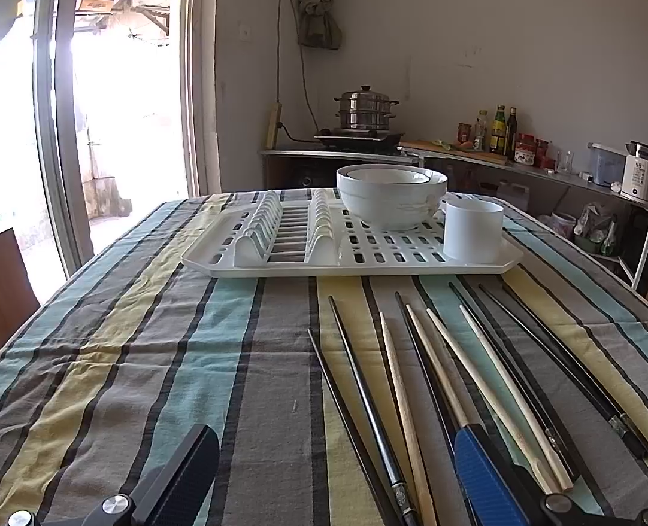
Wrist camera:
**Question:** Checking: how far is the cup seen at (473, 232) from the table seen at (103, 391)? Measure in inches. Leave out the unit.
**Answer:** 14.8

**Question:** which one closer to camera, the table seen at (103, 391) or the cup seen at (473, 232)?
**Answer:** table

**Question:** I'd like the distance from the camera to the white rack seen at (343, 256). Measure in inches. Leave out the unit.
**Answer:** 16.1

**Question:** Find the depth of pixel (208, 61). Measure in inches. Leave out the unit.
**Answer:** 52.4

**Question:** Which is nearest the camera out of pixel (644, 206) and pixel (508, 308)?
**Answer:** pixel (508, 308)

